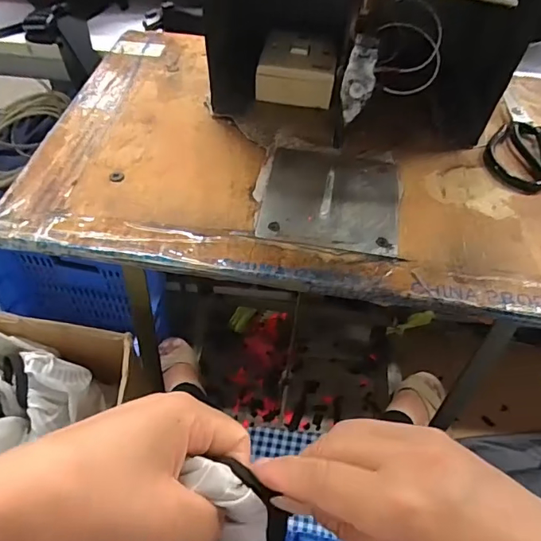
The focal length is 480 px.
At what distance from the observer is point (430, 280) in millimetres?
402

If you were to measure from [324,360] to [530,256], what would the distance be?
0.82 meters

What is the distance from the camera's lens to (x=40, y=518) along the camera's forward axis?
0.609 ft

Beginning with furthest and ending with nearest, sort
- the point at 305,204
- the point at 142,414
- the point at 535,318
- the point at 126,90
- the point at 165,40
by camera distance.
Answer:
the point at 165,40 → the point at 126,90 → the point at 305,204 → the point at 535,318 → the point at 142,414

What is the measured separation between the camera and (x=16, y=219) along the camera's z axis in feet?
1.40

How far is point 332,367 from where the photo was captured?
47.97 inches

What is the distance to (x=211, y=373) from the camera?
1210mm

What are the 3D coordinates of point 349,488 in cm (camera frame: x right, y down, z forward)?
(3.3, 9.1, 20.1)

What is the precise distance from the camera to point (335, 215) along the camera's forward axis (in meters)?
0.44

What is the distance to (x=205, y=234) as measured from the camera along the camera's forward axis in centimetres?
42.4

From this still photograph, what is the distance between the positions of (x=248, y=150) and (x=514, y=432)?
99.0 cm

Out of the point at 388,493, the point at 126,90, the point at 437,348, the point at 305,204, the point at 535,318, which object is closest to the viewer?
the point at 388,493

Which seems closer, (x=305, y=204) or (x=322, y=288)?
(x=322, y=288)

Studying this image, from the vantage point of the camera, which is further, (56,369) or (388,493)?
(56,369)

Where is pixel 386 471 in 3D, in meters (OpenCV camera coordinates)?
(0.049, 0.085, 0.202)

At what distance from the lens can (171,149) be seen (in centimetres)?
49.6

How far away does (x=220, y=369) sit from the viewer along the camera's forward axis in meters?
1.21

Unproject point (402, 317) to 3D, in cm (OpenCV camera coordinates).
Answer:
(29.0, 10.2, 104.7)

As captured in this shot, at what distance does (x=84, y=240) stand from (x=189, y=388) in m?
0.48

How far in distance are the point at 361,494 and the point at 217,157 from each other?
1.215 ft

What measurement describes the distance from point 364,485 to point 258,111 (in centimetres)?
44.2

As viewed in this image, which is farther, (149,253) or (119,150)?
(119,150)

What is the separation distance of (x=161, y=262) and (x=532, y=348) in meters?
1.00
